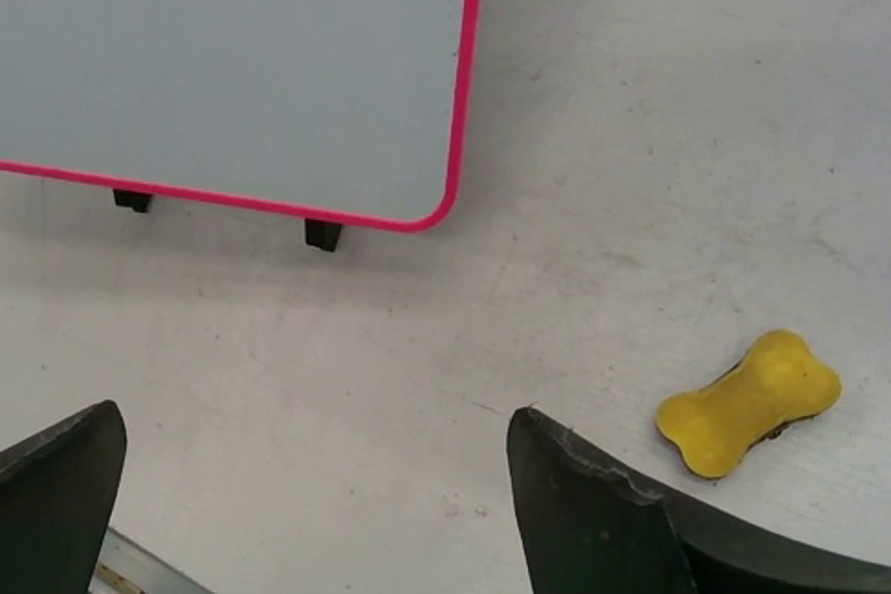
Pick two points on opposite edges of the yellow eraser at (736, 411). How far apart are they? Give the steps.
True size ~ 7.0 cm
Endpoints: (679, 450), (816, 358)
Size in pixels = sqrt((816 - 679)**2 + (450 - 358)**2) = 165 px
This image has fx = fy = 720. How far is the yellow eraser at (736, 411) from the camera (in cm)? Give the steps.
Distance from the camera = focal length * true size / size in pixels = 720 * 7.0 / 165 = 30.5 cm
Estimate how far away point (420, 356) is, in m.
0.396
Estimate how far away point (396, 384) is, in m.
0.397
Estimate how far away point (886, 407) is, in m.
0.312
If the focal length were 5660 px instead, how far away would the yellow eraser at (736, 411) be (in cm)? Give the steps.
Distance from the camera = focal length * true size / size in pixels = 5660 * 7.0 / 165 = 240.1 cm
